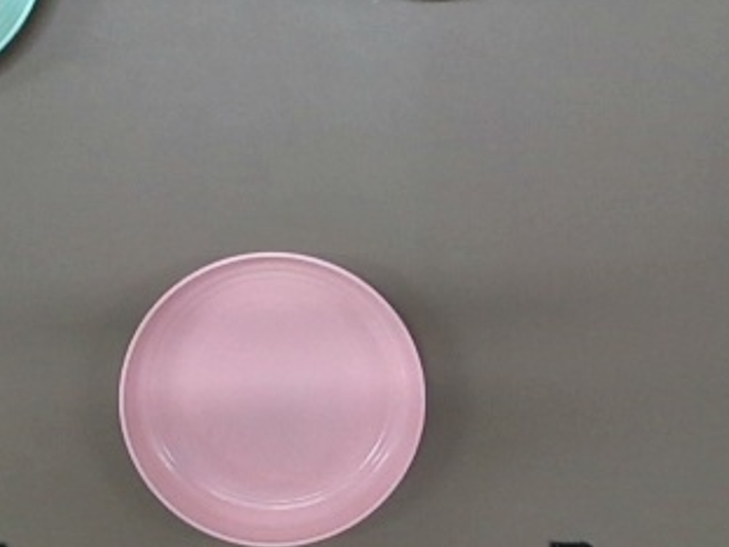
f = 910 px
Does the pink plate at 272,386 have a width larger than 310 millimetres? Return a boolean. false
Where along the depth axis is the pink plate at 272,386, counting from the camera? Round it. 0.61 metres
